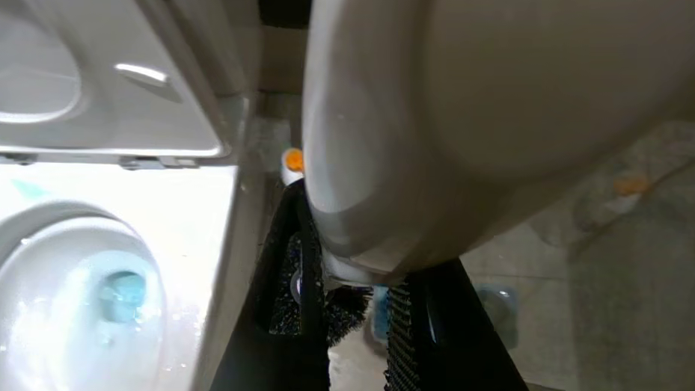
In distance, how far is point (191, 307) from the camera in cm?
54.0

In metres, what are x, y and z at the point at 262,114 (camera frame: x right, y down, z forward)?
(-0.188, -0.176, 1.048)

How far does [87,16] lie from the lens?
34.0 centimetres

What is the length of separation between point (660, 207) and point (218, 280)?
0.898 metres

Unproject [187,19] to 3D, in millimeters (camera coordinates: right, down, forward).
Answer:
(-135, -148, 401)

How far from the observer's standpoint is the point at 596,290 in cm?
94.5

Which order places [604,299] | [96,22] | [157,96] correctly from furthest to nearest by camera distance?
[604,299], [157,96], [96,22]

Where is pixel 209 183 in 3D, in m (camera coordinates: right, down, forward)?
(-0.169, -0.015, 0.579)

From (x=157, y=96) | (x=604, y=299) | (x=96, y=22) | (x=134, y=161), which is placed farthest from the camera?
(x=604, y=299)

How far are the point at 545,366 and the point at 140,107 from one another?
0.818 meters

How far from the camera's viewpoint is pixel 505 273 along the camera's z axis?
3.152 feet

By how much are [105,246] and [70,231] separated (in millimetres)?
63

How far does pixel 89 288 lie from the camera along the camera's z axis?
687 millimetres

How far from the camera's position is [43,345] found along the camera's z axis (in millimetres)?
626

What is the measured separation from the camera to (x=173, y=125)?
48.6 cm

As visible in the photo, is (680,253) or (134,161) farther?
(680,253)

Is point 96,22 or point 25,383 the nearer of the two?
point 96,22

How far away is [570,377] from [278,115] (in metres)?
0.769

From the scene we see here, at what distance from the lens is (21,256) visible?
61.3 centimetres

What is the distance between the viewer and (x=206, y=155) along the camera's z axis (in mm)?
544

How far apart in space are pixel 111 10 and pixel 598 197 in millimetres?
965

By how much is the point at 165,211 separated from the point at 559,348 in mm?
747

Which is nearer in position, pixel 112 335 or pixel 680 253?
pixel 112 335
